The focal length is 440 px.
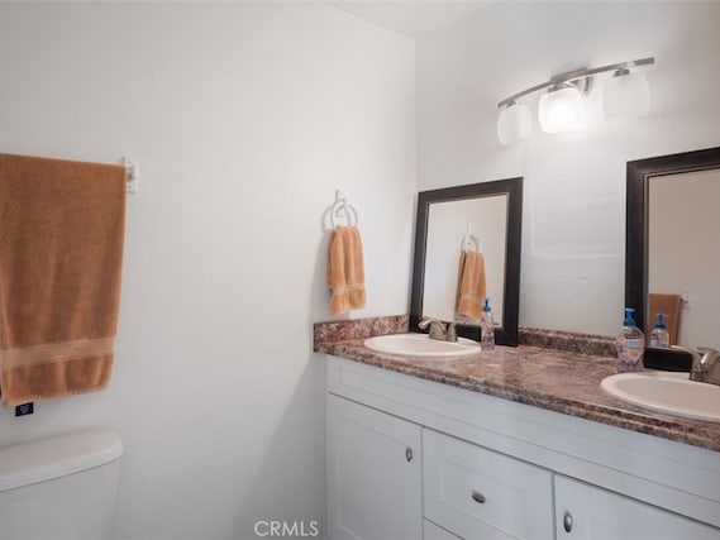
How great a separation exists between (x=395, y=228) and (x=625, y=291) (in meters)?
1.03

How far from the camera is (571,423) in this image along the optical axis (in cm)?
109

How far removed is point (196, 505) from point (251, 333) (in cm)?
65

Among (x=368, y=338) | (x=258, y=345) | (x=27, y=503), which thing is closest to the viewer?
(x=27, y=503)

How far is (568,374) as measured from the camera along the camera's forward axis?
4.46ft

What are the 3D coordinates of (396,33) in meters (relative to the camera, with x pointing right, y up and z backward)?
(0.18, 1.19, -2.22)

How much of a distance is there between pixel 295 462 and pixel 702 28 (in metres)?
2.11

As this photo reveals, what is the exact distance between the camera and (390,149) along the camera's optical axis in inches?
86.1

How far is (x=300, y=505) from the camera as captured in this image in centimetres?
185

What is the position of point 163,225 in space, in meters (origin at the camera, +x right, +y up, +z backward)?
(-0.69, 0.16, -1.51)

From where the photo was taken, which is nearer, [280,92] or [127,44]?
[127,44]

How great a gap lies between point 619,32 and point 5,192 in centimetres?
204

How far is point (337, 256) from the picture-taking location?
188 centimetres

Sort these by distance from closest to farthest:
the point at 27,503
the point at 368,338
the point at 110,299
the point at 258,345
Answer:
the point at 27,503 → the point at 110,299 → the point at 258,345 → the point at 368,338

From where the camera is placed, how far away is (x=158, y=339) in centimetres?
150

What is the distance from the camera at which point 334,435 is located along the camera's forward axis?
185 centimetres

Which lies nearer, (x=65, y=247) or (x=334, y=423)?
(x=65, y=247)

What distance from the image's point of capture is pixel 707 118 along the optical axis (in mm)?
1406

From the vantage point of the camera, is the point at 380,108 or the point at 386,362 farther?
the point at 380,108

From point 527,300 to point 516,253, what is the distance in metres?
0.20

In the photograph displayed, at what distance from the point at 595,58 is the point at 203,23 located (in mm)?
1457

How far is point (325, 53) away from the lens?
76.4 inches

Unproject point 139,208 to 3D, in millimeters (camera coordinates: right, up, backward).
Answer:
(-752, 211, -1463)
